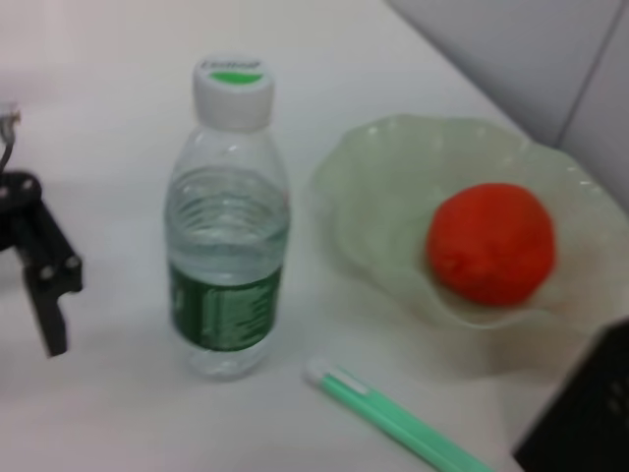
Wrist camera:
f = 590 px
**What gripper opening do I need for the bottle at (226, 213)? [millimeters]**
about 57 millimeters

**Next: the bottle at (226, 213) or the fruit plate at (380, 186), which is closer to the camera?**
the bottle

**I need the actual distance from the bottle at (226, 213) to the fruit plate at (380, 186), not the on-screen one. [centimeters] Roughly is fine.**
about 22 centimeters

